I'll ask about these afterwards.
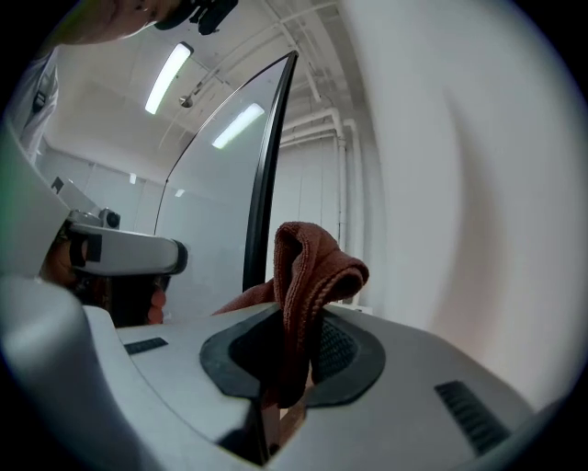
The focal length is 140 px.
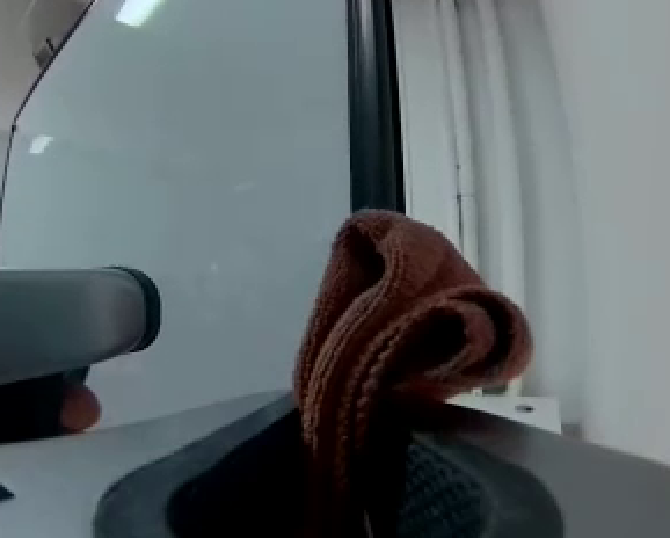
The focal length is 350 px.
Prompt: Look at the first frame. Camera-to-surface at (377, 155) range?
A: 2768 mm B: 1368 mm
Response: B

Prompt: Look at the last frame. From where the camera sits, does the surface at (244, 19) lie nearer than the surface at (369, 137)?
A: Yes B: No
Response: B

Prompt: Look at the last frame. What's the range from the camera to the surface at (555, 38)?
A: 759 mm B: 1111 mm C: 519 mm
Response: B

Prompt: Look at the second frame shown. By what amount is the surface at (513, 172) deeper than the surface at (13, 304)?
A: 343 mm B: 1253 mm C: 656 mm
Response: B

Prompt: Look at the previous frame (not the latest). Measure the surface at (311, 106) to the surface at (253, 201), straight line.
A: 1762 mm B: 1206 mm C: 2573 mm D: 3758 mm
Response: C

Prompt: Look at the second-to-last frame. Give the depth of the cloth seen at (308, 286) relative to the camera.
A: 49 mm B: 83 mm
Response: B

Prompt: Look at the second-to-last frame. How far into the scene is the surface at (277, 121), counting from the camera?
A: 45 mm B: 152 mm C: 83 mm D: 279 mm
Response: B

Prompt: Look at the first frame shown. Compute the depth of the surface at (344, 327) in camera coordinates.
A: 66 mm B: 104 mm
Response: A

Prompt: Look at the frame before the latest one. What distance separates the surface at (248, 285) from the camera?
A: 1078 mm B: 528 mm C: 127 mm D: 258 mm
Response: C

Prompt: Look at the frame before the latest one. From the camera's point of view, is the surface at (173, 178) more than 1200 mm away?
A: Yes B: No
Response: B

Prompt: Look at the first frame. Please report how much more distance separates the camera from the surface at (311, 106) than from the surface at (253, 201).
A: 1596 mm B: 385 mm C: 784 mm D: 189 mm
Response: A

